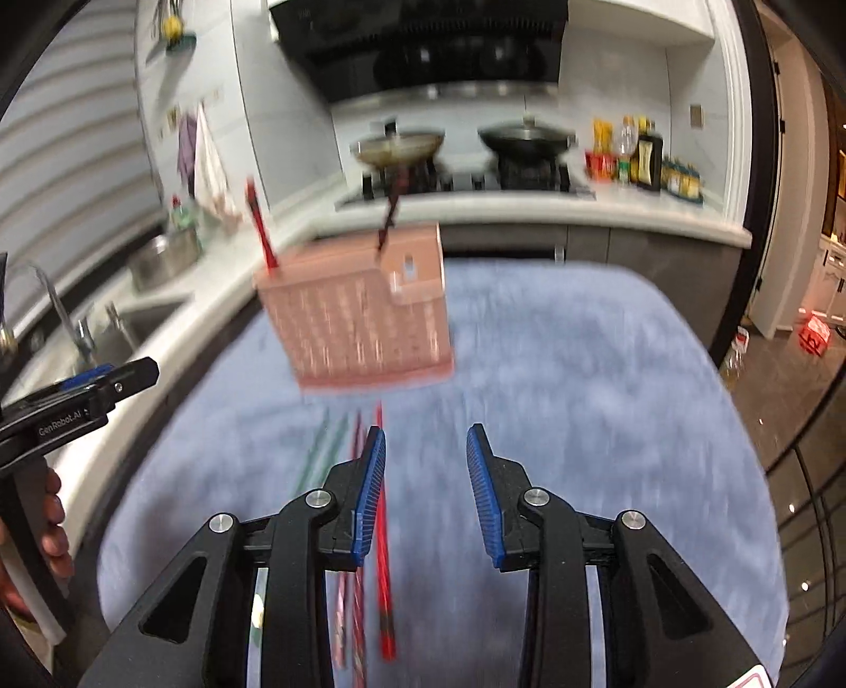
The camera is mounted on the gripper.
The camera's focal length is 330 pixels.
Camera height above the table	0.243 m
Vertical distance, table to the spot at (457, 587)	0.000 m
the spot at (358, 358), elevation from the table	0.037 m
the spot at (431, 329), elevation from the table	0.059 m
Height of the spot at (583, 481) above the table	0.000 m
